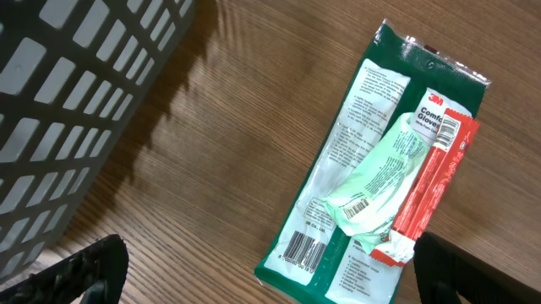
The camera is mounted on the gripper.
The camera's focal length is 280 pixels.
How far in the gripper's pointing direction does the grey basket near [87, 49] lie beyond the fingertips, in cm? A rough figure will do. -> 11 centimeters
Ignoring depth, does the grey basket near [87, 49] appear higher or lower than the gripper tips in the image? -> Higher
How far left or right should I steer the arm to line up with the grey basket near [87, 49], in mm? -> 114 millimeters to the left
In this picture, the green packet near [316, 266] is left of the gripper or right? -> Right
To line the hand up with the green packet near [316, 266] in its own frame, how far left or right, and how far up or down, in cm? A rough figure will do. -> 4 centimeters to the right, 15 centimeters down
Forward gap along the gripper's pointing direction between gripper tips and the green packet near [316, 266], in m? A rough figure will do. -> 0.12 meters
